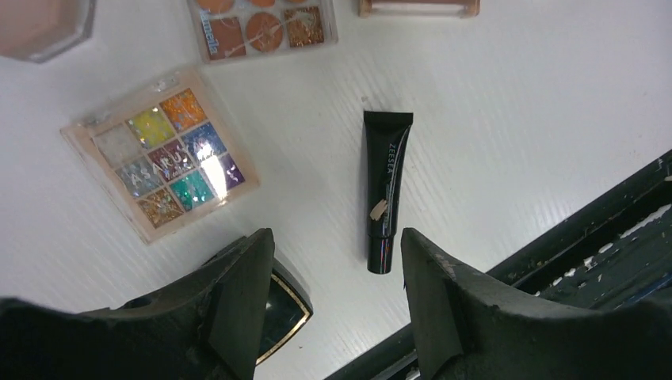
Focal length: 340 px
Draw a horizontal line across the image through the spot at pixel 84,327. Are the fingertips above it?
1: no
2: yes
2
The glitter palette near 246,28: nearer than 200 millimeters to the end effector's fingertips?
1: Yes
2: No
1
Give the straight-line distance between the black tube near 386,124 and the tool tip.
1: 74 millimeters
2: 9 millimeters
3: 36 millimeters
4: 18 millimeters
1
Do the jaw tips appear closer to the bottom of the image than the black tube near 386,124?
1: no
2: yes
2
